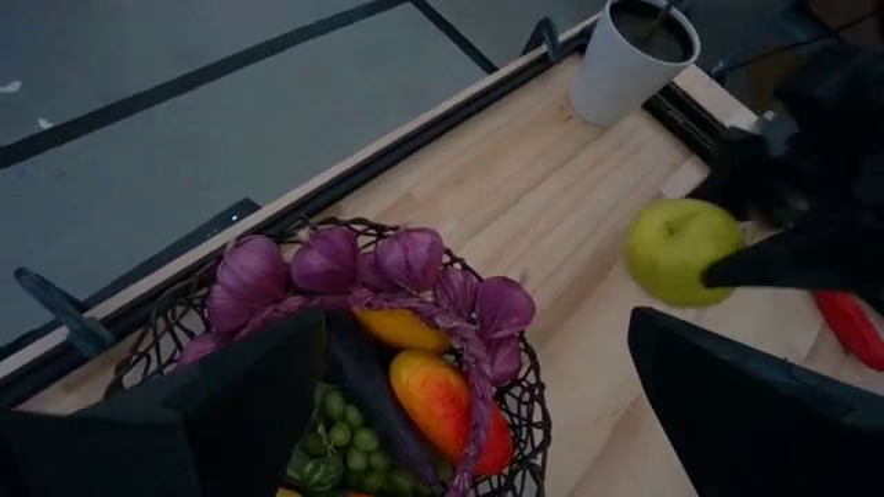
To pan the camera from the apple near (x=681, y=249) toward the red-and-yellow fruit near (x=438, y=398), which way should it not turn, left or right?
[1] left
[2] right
2
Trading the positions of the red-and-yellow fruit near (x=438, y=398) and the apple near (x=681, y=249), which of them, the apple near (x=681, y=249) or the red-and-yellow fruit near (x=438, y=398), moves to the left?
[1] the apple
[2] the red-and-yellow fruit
1
